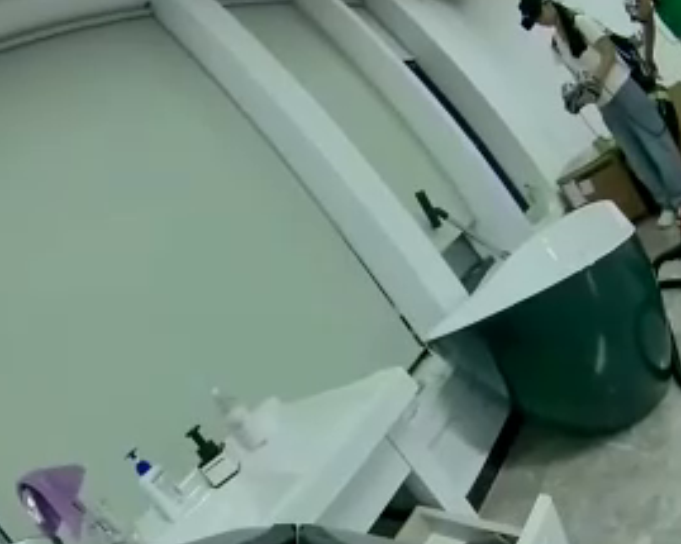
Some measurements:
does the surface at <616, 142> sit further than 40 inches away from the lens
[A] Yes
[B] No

[A] Yes

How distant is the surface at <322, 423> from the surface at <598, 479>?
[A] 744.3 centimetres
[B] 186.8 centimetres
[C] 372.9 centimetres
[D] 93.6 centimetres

[D] 93.6 centimetres

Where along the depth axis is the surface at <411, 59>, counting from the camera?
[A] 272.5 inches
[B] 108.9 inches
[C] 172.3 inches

[B] 108.9 inches

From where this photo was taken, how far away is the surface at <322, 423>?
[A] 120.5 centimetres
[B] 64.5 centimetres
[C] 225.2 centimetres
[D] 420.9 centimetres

[B] 64.5 centimetres

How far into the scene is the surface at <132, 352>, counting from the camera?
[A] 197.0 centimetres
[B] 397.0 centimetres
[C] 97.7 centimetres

[C] 97.7 centimetres

